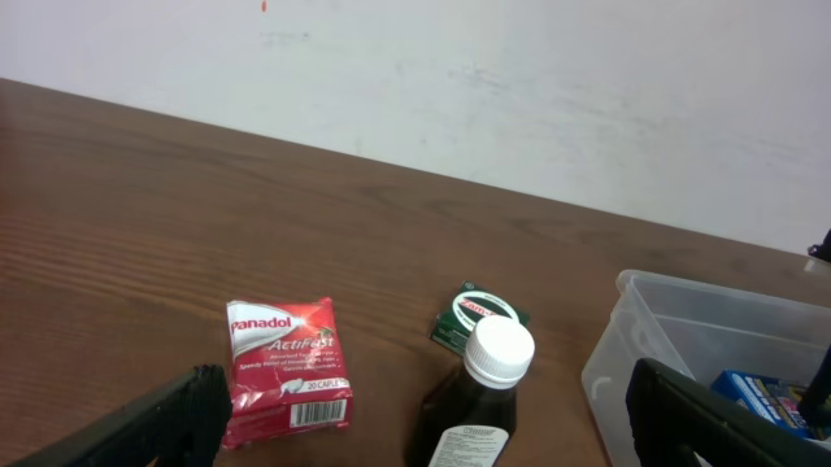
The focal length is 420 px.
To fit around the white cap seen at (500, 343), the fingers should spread 2.9 cm.
